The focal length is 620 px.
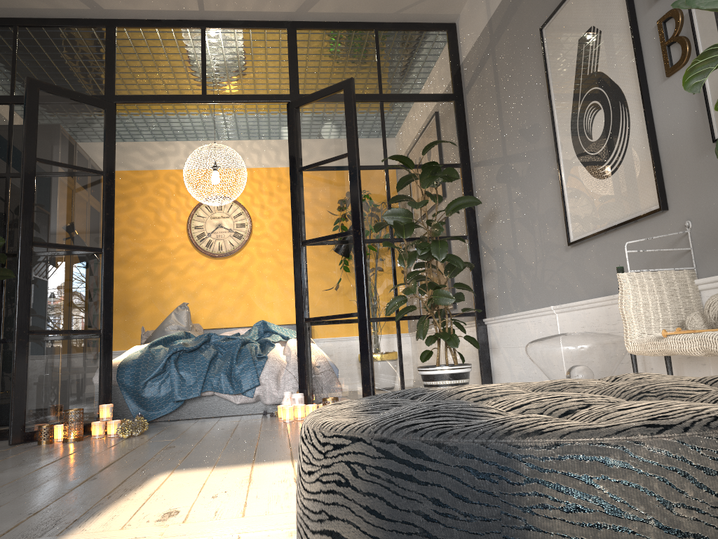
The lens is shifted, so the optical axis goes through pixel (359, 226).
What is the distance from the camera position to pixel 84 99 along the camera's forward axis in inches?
172

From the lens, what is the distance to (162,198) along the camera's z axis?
23.4ft

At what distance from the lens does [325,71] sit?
15.9ft

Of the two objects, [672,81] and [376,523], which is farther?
[672,81]

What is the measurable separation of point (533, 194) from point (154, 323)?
4711mm

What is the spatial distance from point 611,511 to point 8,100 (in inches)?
195

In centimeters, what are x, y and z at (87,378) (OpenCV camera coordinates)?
(-177, 99, 405)

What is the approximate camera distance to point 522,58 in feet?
12.4

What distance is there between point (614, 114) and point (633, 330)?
1.05 m

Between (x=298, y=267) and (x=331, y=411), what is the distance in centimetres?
370

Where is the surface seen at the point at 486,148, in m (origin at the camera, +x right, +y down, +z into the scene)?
(0.92, -0.57, 4.48)

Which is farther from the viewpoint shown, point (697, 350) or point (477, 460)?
point (697, 350)

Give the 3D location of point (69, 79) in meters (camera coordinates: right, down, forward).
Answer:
(-2.13, -1.08, 4.56)

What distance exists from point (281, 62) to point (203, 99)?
67 cm

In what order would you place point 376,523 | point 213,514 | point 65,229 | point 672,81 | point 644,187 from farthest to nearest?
point 65,229 > point 644,187 > point 672,81 > point 213,514 > point 376,523

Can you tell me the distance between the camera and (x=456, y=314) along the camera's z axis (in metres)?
4.58

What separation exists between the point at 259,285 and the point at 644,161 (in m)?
5.15

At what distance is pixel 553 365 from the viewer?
260cm

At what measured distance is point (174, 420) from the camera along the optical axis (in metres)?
4.68

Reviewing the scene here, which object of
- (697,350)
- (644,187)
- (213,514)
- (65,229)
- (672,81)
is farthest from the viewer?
(65,229)

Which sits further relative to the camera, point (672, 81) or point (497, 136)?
point (497, 136)

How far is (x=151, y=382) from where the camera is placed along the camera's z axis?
456 centimetres

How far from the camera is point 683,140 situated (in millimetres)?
2357
